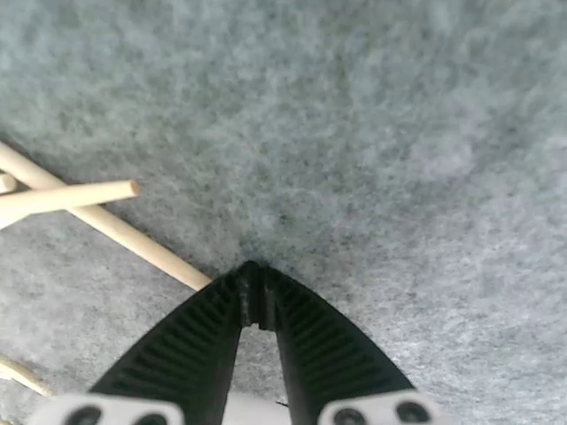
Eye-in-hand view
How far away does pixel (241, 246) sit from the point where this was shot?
11.1 centimeters

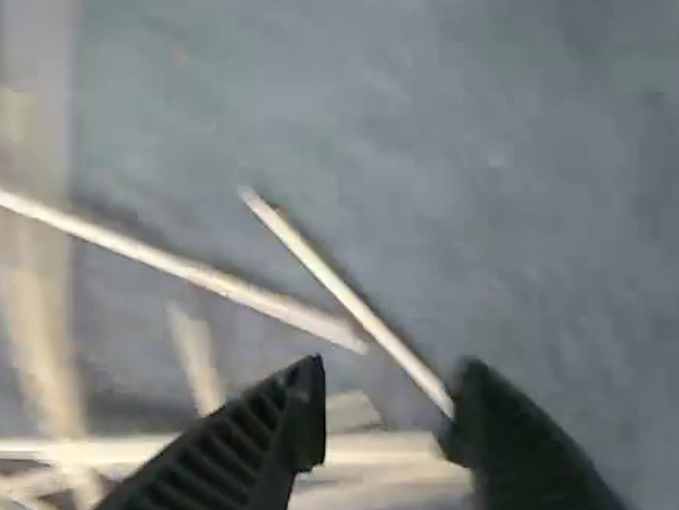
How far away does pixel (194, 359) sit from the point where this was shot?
28.2 centimeters

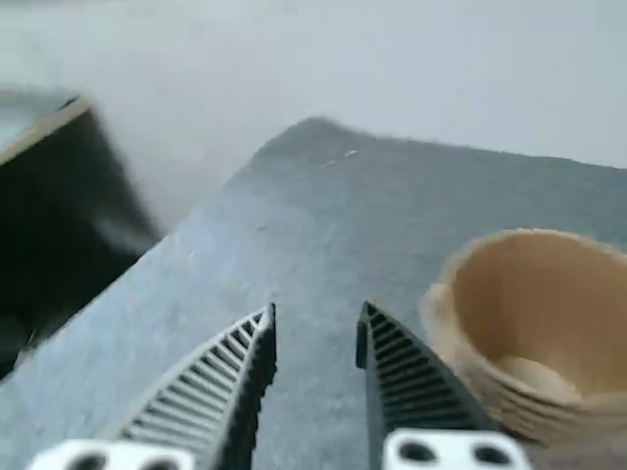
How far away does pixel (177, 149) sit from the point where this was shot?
90.7 centimeters

